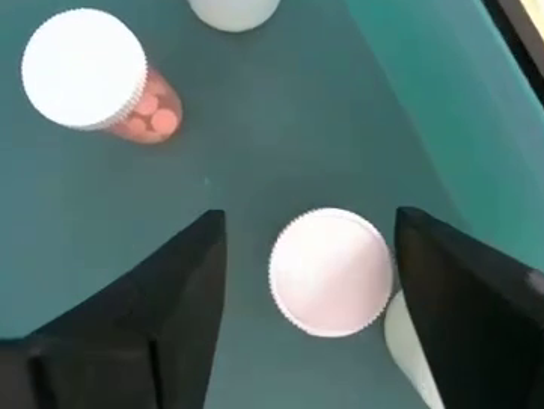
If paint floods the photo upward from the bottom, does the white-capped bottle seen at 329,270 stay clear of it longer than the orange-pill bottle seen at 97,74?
No

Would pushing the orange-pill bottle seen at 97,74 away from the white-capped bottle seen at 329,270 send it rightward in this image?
No

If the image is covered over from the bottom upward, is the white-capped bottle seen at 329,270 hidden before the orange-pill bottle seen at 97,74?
Yes

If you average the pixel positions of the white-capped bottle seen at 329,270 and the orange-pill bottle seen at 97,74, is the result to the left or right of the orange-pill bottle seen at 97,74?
Right

